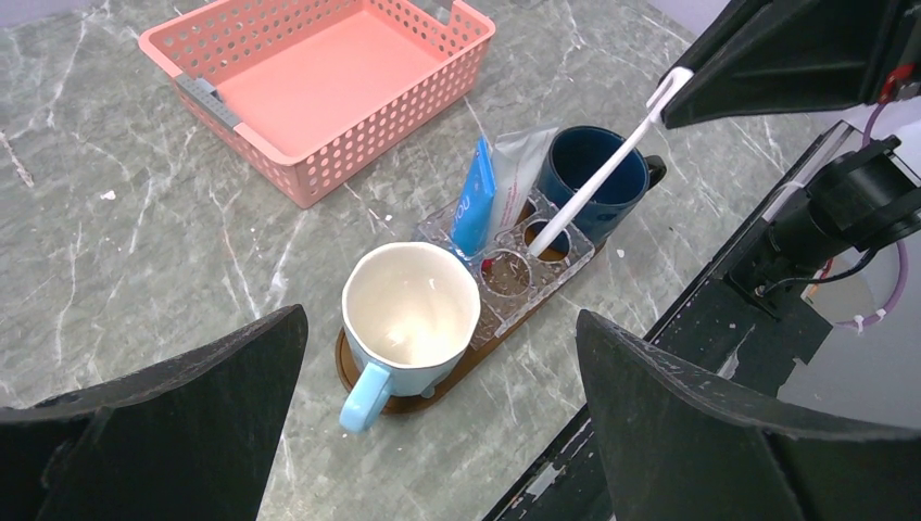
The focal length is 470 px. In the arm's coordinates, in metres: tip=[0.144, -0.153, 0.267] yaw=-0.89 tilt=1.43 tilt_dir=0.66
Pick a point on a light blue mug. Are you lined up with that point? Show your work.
Light blue mug: pixel (411, 293)
Going straight down, the gripper lands at: (395, 452)
Error right in the picture ≈ -0.002 m
Error up in the picture ≈ 0.083 m
Picture right, in the arm's axes = (cos(yaw), sin(yaw)) = (cos(-0.89), sin(-0.89)) = (0.629, -0.777)
Picture up, in the arm's axes = (-sin(yaw), cos(yaw)) = (0.777, 0.629)
Move = error right × picture right + error up × picture up = -0.002 × (0.629, -0.777) + 0.083 × (0.777, 0.629) = (0.063, 0.054) m
New position = tip + move = (0.144, -0.153) + (0.063, 0.054) = (0.207, -0.099) m
Distance to move = √(0.063² + 0.054²) = 0.083 m
Lined up (within 0.02 m)? 0.083 ≥ 0.02, so no
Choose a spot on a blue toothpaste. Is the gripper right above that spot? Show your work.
Blue toothpaste: pixel (475, 203)
Going straight down, the gripper lands at: (395, 452)
Error right in the picture ≈ 0.033 m
Error up in the picture ≈ 0.129 m
Picture right, in the arm's axes = (cos(yaw), sin(yaw)) = (cos(-0.89), sin(-0.89)) = (0.629, -0.777)
Picture up, in the arm's axes = (-sin(yaw), cos(yaw)) = (0.777, 0.629)
Move = error right × picture right + error up × picture up = 0.033 × (0.629, -0.777) + 0.129 × (0.777, 0.629) = (0.121, 0.056) m
New position = tip + move = (0.144, -0.153) + (0.121, 0.056) = (0.265, -0.097) m
Distance to move = √(0.121² + 0.056²) = 0.133 m
Lined up (within 0.02 m)? 0.133 ≥ 0.02, so no
